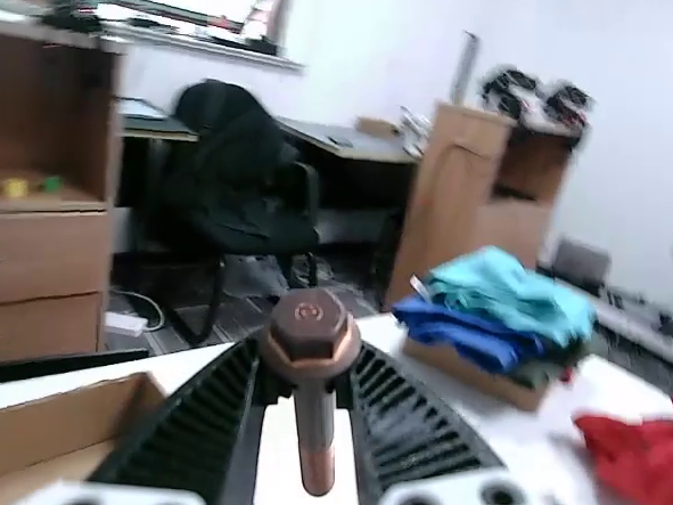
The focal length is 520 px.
The actual distance between the copper hex-headed bolt seen at (309, 360) and pixel (530, 236) is close to 2.06 m.
Seen from the camera, the copper hex-headed bolt seen at (309, 360) lies at a depth of 0.11 m.
Seen from the camera, pixel (289, 173) lies further off than pixel (51, 325) by about 0.65 m.
When pixel (663, 290) and pixel (460, 144) are compared by distance to the camera, the closer is pixel (460, 144).
The image puts pixel (355, 203) at a depth of 2.13 m.
Pixel (134, 412) has a depth from the camera of 0.36 m.
The vector from pixel (51, 325) to pixel (134, 412) has a length of 0.78 m.
The distance from the camera to pixel (530, 236) is 2.03 m.
